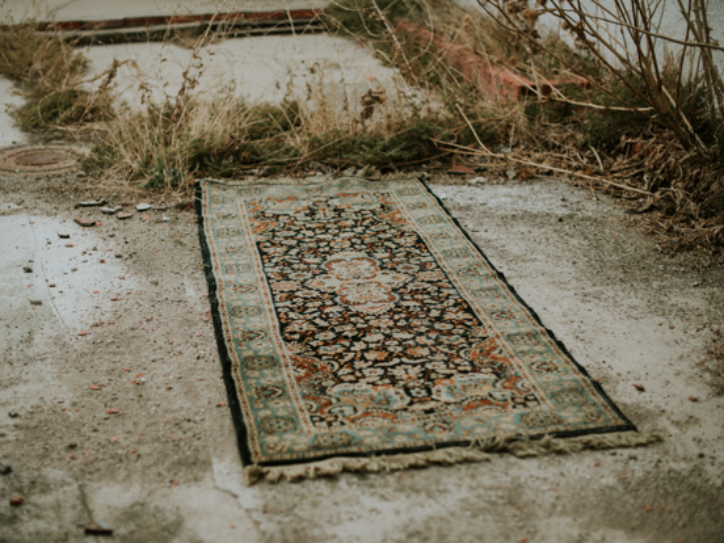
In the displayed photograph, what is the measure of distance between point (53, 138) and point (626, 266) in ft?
15.0

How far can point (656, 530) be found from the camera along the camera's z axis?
7.48 ft

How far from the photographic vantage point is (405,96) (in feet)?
18.1

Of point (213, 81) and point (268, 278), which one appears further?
point (213, 81)

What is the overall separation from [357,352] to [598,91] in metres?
3.19

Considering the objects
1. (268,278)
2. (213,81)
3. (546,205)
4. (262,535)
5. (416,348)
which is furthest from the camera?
(213,81)

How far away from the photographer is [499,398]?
9.49ft

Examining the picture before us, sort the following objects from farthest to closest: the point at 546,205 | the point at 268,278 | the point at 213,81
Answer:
the point at 213,81, the point at 546,205, the point at 268,278

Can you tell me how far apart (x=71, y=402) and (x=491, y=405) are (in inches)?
65.4

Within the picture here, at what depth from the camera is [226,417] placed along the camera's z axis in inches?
109

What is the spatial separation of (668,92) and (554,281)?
6.66 ft

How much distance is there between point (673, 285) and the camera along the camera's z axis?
12.4 feet

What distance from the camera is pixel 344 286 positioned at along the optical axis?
378 centimetres

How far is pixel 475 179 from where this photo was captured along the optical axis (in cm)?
525

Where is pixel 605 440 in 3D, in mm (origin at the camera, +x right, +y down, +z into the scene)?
(901, 624, 2640)

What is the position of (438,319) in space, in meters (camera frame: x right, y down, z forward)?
(0.37, 0.23, 3.47)

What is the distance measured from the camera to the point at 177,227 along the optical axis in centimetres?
447

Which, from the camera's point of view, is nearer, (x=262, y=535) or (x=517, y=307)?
(x=262, y=535)

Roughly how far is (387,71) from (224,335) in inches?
197

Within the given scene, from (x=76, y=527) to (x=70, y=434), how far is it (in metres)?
0.48

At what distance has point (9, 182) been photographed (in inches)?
196

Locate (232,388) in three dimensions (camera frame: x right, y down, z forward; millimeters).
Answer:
(-521, 474, 2892)

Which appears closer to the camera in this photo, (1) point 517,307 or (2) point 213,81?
(1) point 517,307
